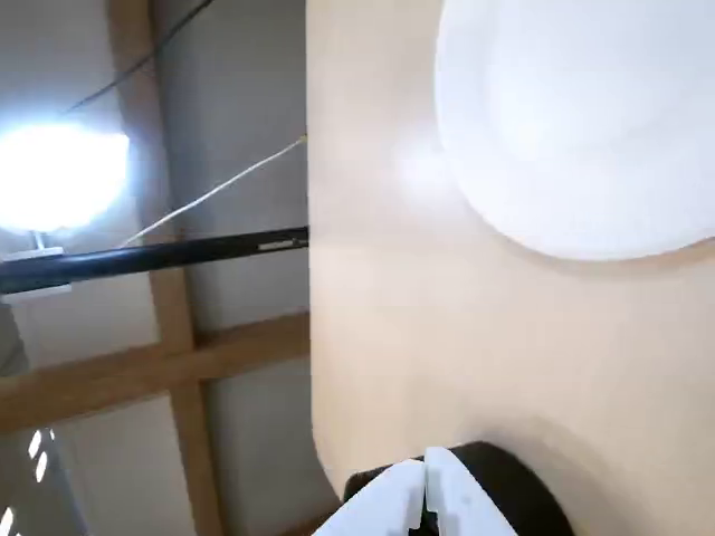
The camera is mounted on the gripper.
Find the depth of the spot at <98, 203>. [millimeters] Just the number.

396

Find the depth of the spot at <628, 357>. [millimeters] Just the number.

163

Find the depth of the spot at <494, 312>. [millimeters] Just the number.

214

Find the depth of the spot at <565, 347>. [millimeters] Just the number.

185

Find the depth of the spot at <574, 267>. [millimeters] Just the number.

175

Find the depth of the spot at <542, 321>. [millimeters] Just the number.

192

